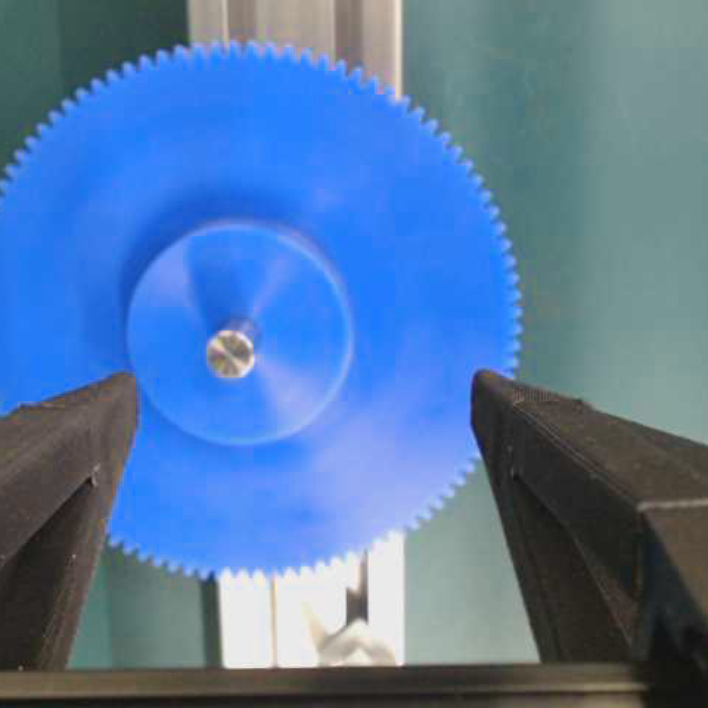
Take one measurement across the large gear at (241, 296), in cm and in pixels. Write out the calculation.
True size ~ 15.0 cm
Endpoints: (64, 102), (432, 506)
Size in pixels = sqrt((432 - 64)**2 + (506 - 102)**2) = 546 px
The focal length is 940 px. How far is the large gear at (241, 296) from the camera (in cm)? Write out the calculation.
Depth = focal length * true size / size in pixels = 940 * 15.0 / 546 = 25.8 cm
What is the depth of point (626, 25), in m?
0.289
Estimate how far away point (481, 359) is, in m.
0.260
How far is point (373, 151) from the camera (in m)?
0.248
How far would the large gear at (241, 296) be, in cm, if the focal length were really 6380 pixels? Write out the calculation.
Depth = focal length * true size / size in pixels = 6380 * 15.0 / 546 = 175.3 cm
